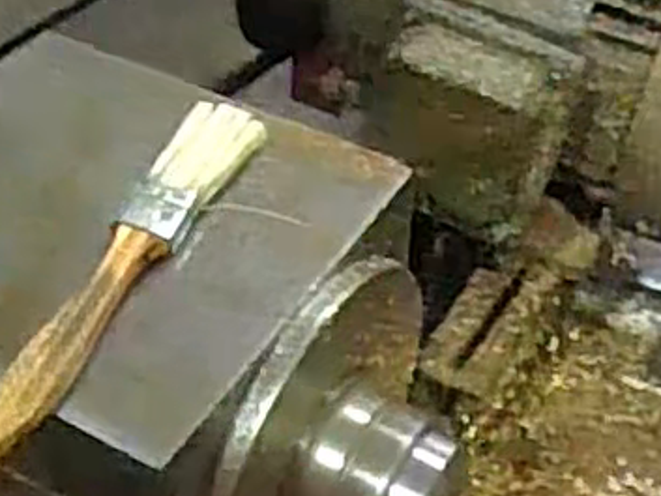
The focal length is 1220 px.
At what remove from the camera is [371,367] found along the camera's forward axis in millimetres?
441

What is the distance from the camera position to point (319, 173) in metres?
0.433

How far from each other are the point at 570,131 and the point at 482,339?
125 millimetres

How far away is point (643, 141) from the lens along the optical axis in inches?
25.24

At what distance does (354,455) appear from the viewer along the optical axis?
1.350 feet

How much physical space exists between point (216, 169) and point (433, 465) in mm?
124

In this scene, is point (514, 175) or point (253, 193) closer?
point (253, 193)

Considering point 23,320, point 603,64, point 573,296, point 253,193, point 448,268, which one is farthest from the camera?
point 573,296

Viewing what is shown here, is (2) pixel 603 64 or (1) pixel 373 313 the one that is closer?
(1) pixel 373 313

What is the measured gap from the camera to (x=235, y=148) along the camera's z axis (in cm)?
42.7

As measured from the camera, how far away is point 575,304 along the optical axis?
2.706 feet

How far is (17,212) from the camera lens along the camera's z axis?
0.418 m

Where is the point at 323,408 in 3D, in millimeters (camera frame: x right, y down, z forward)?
(-3, 56, 424)

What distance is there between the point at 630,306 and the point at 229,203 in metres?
0.466

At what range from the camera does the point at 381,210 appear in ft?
1.396

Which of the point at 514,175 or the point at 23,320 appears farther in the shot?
the point at 514,175

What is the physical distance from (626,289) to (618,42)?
246mm

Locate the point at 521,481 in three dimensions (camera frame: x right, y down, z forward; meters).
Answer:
(0.109, 0.134, 0.709)

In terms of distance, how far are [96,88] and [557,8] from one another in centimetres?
27.9

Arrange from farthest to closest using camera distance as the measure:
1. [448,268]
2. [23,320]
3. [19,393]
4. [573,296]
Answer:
1. [573,296]
2. [448,268]
3. [23,320]
4. [19,393]

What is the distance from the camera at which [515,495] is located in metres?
0.702

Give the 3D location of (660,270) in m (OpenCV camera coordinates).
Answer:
(0.223, 0.015, 0.844)

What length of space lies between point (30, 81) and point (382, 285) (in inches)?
6.24
